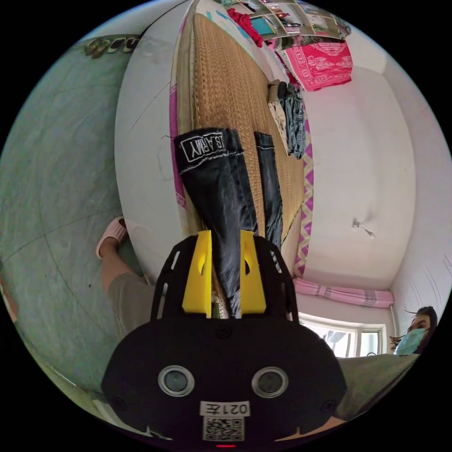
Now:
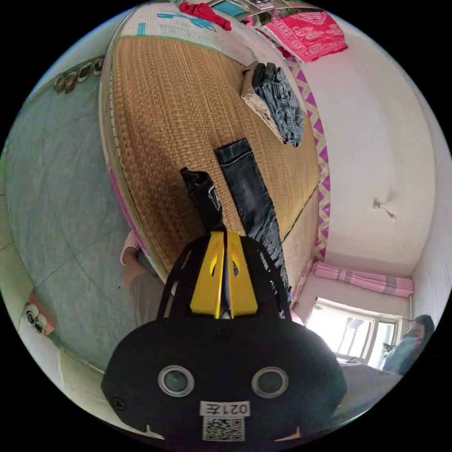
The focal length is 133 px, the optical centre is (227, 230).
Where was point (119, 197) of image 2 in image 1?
[175, 119]
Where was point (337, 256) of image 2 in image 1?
[315, 273]
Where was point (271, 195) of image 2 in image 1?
[281, 194]
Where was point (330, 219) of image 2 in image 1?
[310, 238]
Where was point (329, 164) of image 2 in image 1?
[314, 186]
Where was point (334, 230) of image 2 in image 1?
[314, 248]
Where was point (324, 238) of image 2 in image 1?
[304, 255]
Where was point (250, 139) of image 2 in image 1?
[272, 138]
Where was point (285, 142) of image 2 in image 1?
[289, 154]
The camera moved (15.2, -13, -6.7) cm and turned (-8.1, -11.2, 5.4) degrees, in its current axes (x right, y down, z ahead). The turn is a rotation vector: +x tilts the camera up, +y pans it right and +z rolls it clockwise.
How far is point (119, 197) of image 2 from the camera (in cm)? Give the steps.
Match in image 1: (175, 119)
Lens distortion: too large to triangulate
Depth ~ 21.9 cm
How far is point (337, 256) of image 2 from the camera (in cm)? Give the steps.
Match in image 1: (315, 273)
Lens distortion: too large to triangulate
Depth ~ 215.7 cm
